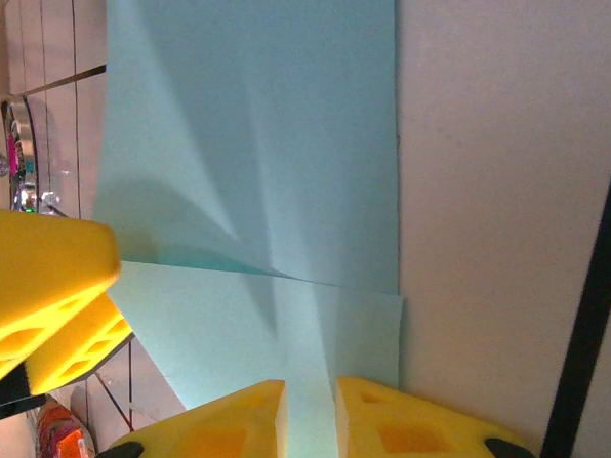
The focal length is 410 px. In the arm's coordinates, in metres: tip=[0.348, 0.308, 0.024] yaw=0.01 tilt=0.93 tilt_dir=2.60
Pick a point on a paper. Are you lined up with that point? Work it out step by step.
Paper: pixel (271, 154)
Where the gripper would land if lowered straight down: (332, 391)
Offset right in the image: about -0.020 m
Offset up in the image: about 0.060 m
Image right, in the arm's axes = (cos(yaw), sin(yaw)) = (cos(0.01), sin(0.01)) = (1.000, 0.010)
Image up, in the arm's axes = (-sin(yaw), cos(yaw)) = (-0.010, 1.000)
Move = offset right * image right + offset up * image up = -0.020 * (1.000, 0.010) + 0.060 * (-0.010, 1.000) = (-0.021, 0.060) m
Target = tip + move = (0.348, 0.308) + (-0.021, 0.060) = (0.327, 0.368) m
Length of the move = sqrt((-0.021)^2 + 0.060^2) = 0.064 m
Lined up (within 0.02 m)? 0.064 >= 0.02, so no
